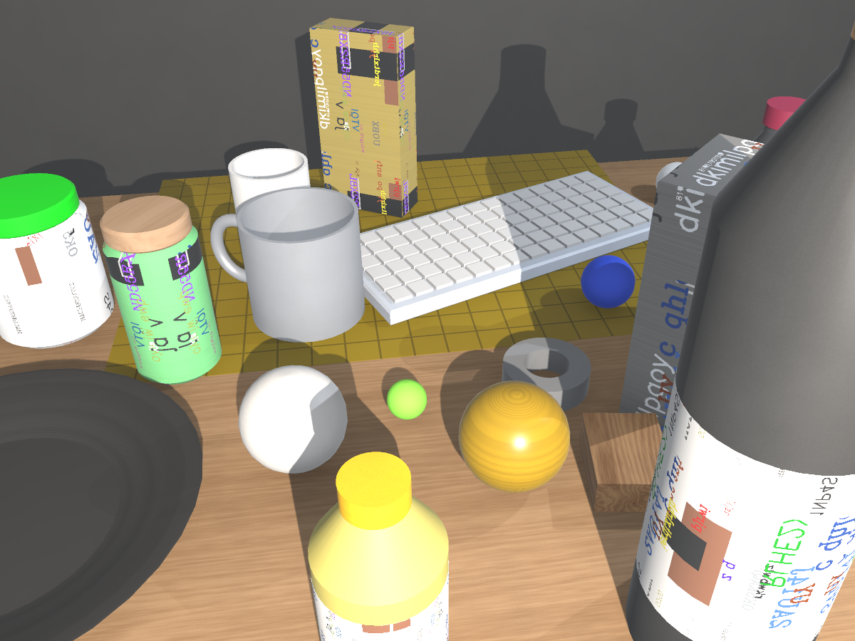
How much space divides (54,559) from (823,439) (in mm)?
395

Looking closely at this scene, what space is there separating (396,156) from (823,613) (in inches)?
20.74

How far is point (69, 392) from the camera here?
0.541 meters

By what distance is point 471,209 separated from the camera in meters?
0.751

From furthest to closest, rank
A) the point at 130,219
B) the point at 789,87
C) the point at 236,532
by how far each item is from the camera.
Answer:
the point at 789,87 > the point at 130,219 > the point at 236,532

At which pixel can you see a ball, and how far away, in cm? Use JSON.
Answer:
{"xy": [514, 436], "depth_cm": 44.2}

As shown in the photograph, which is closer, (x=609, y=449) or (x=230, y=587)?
(x=230, y=587)

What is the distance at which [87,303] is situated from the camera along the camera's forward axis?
0.604 metres

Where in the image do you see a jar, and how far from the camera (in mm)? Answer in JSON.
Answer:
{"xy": [48, 264], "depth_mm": 568}

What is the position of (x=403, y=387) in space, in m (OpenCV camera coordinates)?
(-0.016, 0.045, 0.523)

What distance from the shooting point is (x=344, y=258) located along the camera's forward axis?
0.587m

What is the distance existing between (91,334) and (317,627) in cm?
33.4

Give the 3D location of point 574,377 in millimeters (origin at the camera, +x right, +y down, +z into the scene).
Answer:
(101, 39, 541)

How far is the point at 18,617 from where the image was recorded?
40.8cm

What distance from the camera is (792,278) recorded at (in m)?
0.247

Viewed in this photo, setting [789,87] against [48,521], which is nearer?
[48,521]

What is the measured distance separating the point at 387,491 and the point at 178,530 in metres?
0.182

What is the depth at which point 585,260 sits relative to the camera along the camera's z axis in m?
0.701

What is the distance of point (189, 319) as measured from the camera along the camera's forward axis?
0.541 m
